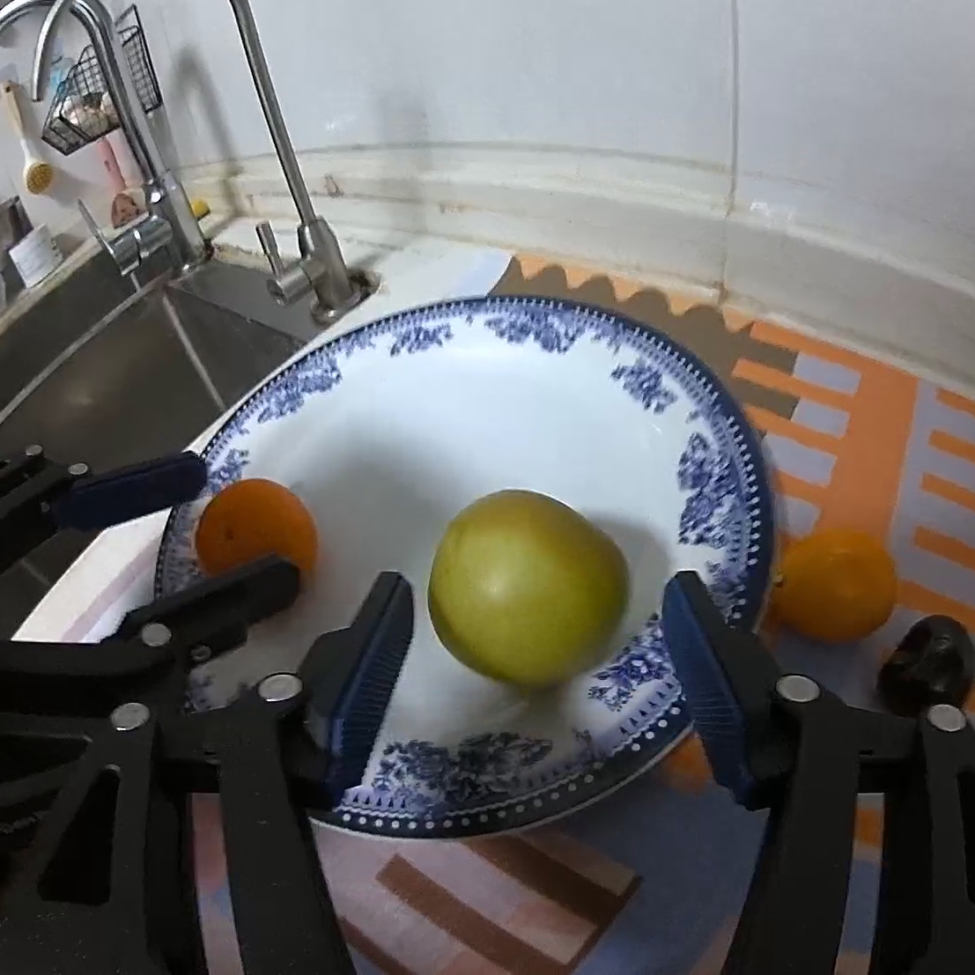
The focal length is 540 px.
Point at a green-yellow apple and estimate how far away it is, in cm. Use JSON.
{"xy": [529, 601], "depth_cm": 10.9}
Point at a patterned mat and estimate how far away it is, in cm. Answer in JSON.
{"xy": [971, 464], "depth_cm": 16.1}
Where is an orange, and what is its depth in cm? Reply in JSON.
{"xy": [257, 527], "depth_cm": 14.6}
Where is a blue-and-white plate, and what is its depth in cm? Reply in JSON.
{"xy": [493, 377], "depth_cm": 22.2}
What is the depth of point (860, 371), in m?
0.20
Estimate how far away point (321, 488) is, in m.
0.19
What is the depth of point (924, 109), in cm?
14.8
